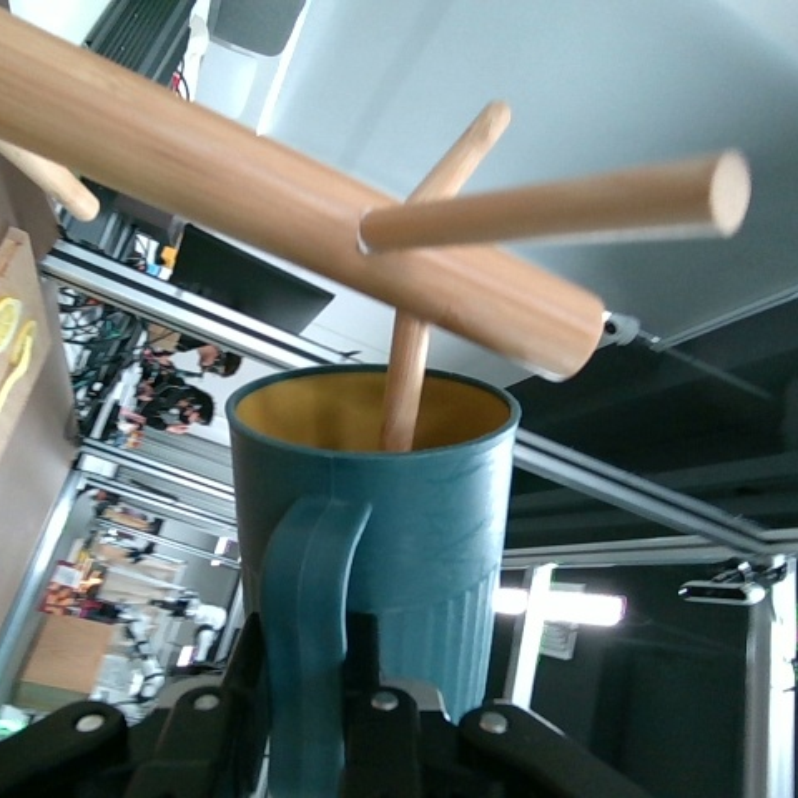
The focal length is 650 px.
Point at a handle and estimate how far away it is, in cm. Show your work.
Location: (318, 532)
Edges: (266, 643), (345, 651)
Apparent size = sqrt((345 - 266)^2 + (651 - 643)^2) = 79 px
Actual size: about 1.6 cm
Distance from the camera = focal length * actual size / apparent size = 650 * 1.6 / 79 = 13.2 cm
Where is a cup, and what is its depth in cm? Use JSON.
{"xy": [351, 527], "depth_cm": 13.4}
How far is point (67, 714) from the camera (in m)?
0.109
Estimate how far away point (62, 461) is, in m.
1.662
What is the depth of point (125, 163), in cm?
13.3
